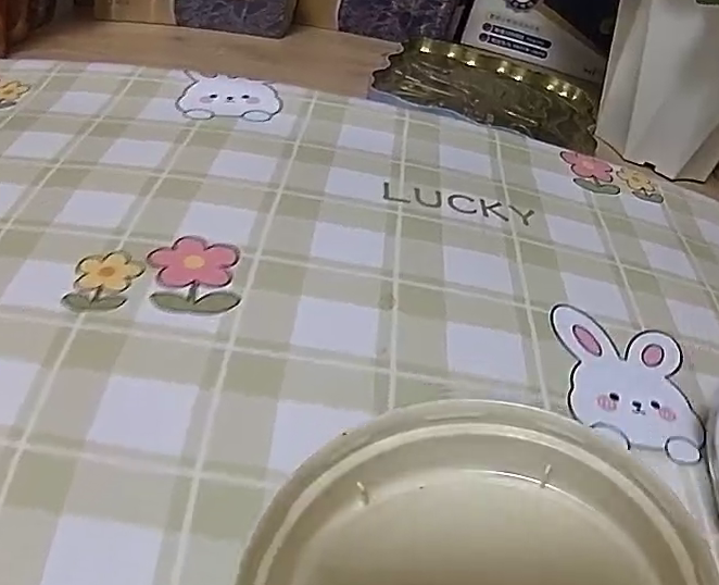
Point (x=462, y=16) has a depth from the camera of 0.733 meters.
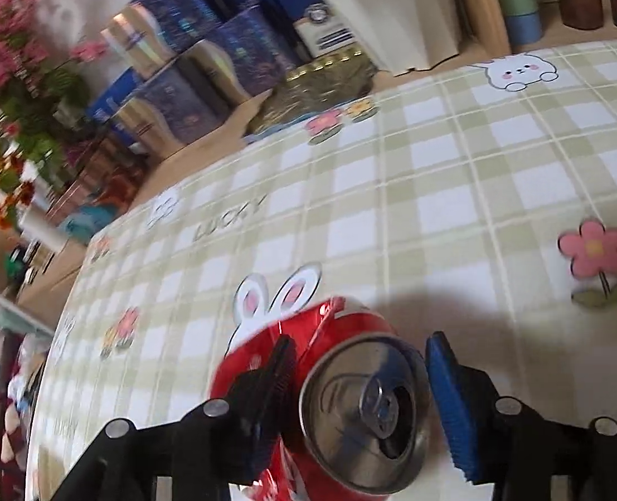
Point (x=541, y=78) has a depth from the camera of 0.225 meters.
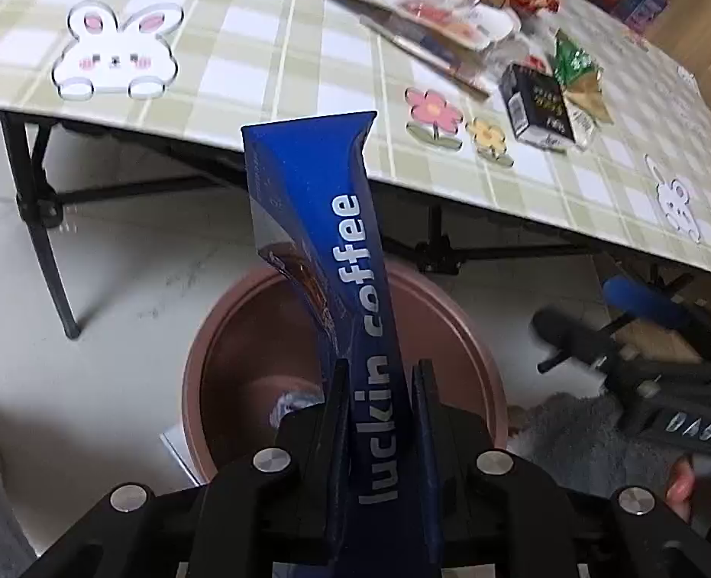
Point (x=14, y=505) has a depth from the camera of 0.450 meters.
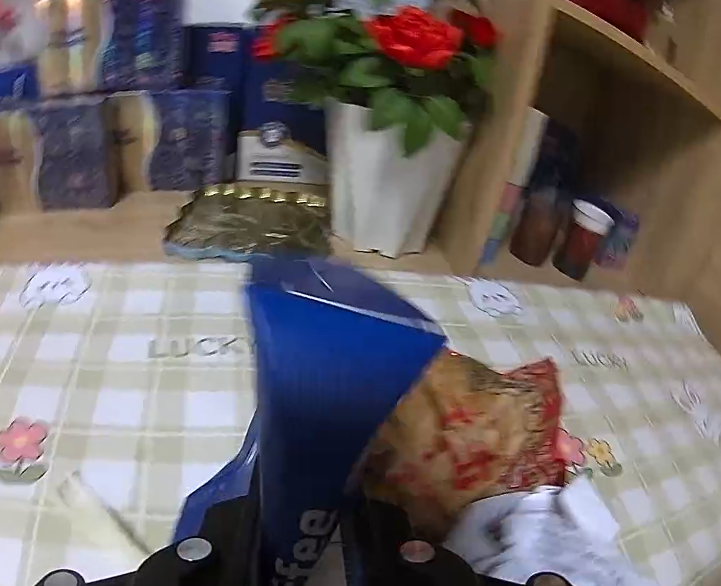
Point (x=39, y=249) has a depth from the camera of 0.450 meters.
